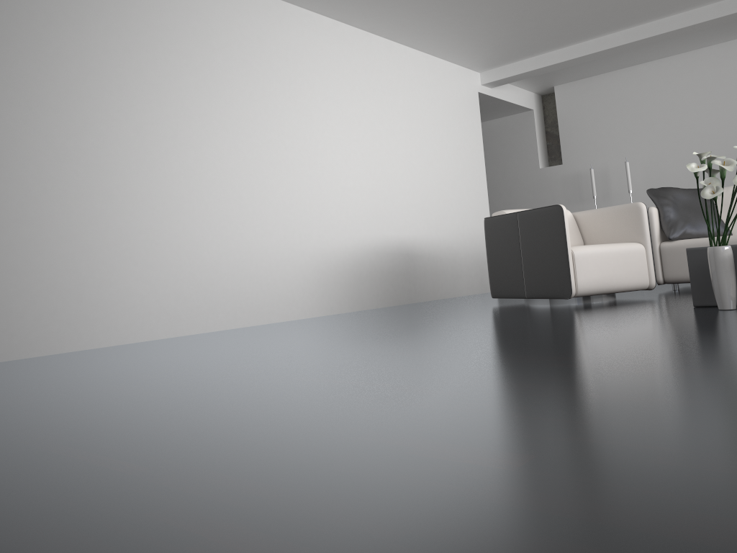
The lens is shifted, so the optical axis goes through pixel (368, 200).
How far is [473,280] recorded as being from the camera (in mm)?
6643

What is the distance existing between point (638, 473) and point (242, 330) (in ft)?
11.1

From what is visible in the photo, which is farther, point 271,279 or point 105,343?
point 271,279

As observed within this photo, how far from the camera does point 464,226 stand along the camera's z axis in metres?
6.65

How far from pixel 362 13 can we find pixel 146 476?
189 inches

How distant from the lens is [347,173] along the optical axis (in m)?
5.36

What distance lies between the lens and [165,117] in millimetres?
4091

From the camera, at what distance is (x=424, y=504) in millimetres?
843

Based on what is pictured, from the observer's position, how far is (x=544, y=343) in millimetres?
2378

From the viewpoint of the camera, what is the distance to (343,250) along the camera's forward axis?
520 cm

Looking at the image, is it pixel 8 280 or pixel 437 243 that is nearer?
pixel 8 280

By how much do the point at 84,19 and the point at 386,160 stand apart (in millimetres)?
2830

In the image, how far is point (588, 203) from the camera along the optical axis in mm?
7787

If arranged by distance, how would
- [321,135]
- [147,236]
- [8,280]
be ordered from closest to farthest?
[8,280] < [147,236] < [321,135]

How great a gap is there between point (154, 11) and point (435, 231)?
3.32 m

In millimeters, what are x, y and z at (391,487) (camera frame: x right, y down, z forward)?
(34, 416, 917)

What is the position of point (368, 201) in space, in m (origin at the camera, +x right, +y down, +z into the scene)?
(0.00, 0.01, 5.51)

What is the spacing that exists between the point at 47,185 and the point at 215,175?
1.12 meters

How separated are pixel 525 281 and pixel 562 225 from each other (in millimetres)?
553

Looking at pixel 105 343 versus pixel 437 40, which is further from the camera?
pixel 437 40

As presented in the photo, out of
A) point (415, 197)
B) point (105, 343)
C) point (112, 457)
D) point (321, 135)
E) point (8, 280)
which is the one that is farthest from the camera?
point (415, 197)

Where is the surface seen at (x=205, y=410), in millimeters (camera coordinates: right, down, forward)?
(-405, 523, 1576)

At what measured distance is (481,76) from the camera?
7.31 meters
